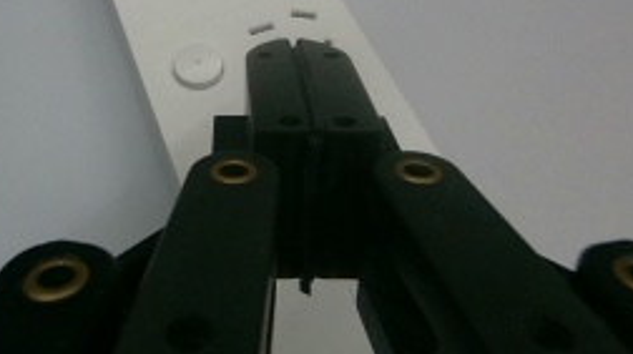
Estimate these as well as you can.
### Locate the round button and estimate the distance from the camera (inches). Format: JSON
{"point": [199, 66], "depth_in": 6.3}

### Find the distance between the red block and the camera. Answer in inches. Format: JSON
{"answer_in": null}

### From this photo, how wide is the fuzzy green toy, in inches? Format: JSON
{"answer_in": null}

